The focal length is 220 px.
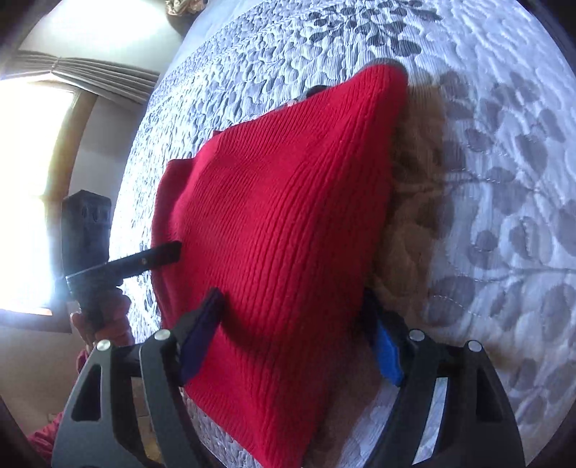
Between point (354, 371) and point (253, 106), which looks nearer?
point (354, 371)

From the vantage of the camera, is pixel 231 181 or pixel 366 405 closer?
pixel 366 405

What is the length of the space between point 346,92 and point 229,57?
31.1 cm

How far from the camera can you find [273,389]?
0.289 feet

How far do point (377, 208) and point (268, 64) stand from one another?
0.24 metres

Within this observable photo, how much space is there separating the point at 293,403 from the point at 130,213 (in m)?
0.56

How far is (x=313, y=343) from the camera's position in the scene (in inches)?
3.56

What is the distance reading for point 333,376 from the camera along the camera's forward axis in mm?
103

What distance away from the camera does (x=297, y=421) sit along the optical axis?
91 millimetres

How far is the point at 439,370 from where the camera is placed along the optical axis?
0.06 m

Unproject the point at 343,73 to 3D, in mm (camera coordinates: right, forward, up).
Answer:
(46, 143, 136)

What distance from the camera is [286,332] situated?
87 millimetres

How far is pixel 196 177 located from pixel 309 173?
134 millimetres

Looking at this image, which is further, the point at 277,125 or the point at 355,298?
the point at 277,125

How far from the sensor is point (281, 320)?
8.8 cm

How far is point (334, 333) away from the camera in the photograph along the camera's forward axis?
95 millimetres

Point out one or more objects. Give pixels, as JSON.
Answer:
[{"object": "bedspread", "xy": [486, 180]}]

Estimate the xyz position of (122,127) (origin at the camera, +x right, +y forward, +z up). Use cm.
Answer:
(-97.1, 90.4, 63.8)
